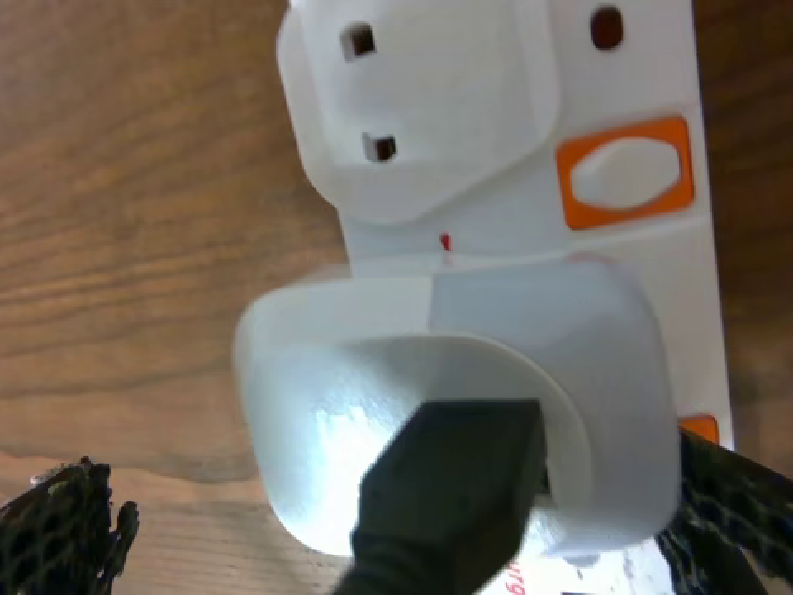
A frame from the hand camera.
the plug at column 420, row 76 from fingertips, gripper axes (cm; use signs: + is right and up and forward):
[1.1, 6.7, 2.7]
